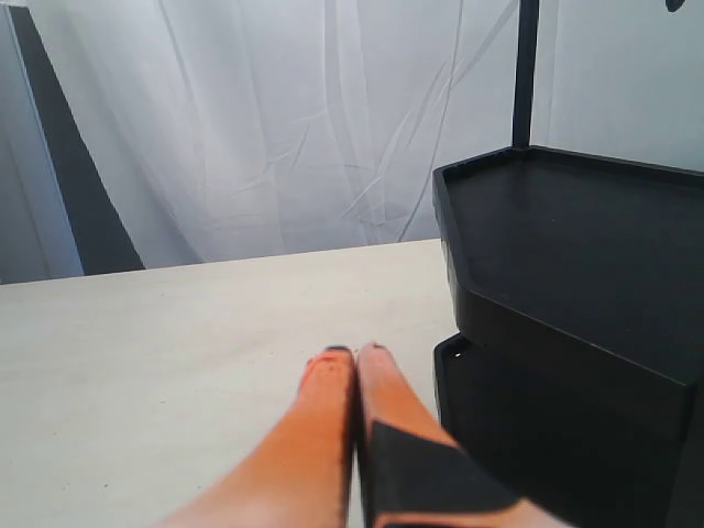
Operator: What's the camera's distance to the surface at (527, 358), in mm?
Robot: approximately 247 millimetres
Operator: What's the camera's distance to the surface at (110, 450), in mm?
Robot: approximately 413 millimetres
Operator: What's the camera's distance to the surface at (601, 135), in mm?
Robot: approximately 822 millimetres
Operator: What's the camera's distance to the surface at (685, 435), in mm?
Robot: approximately 202 millimetres
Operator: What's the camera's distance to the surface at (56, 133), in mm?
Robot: approximately 761 millimetres
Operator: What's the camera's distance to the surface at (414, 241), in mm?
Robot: approximately 799 millimetres
